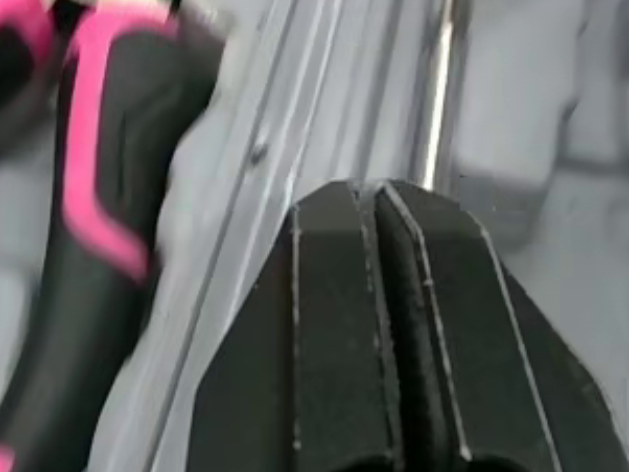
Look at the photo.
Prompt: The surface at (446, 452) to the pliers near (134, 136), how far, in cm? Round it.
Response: ~7 centimetres.

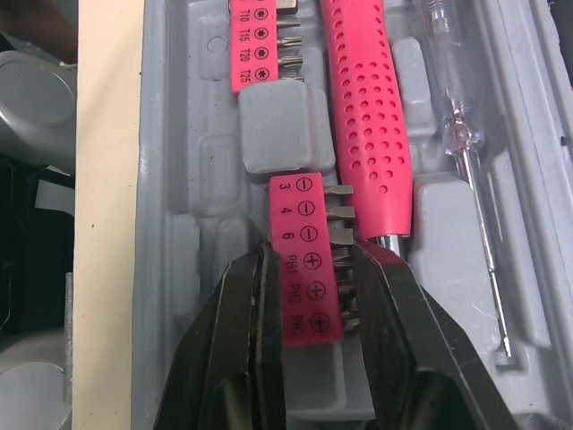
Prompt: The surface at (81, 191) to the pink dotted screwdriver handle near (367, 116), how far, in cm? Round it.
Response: ~10 centimetres.

